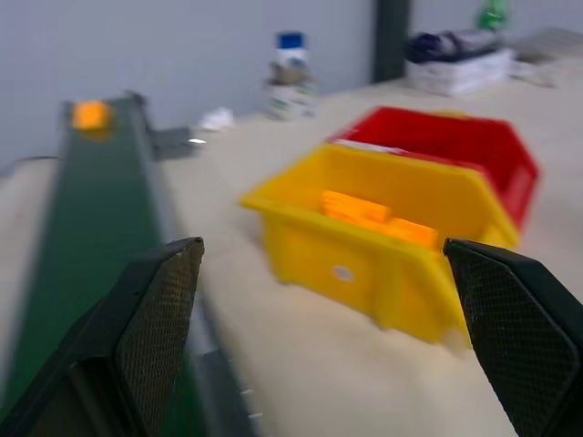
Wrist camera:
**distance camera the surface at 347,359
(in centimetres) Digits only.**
23.1

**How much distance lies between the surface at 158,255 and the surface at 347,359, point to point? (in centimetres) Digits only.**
18.2

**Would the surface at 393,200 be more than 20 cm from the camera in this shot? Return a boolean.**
True

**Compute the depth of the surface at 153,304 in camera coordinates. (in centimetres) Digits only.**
6.9

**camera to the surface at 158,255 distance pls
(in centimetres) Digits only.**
8.1

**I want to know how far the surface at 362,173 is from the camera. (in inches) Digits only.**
12.8

